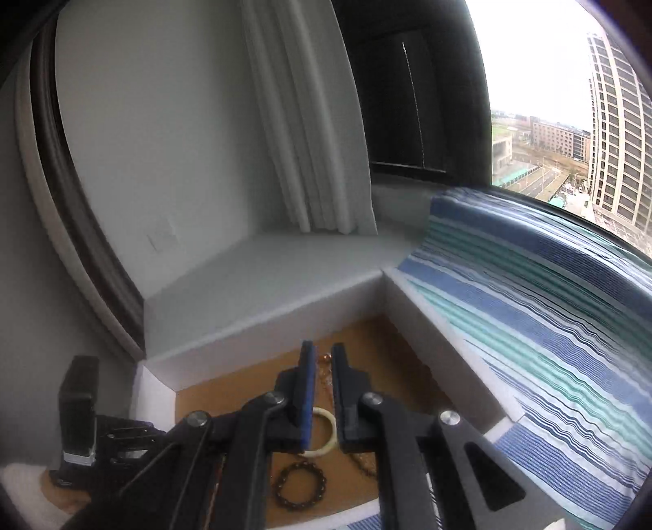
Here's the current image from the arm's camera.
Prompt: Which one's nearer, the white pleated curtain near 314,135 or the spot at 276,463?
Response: the spot at 276,463

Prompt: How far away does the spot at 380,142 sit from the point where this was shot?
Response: 730 mm

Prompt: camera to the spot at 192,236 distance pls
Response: 757 mm

